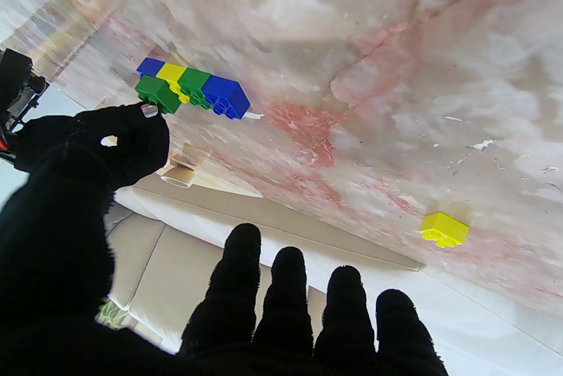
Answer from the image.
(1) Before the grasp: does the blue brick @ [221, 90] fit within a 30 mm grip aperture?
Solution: Nope.
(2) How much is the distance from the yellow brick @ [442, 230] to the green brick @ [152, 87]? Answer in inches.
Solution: 12.5 in.
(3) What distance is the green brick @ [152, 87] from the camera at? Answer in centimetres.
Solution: 28.4 cm.
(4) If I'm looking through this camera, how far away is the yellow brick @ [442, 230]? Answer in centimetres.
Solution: 27.5 cm.
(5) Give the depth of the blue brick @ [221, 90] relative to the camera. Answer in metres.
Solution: 0.250 m.
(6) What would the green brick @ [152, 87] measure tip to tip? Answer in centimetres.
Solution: 4.5 cm.
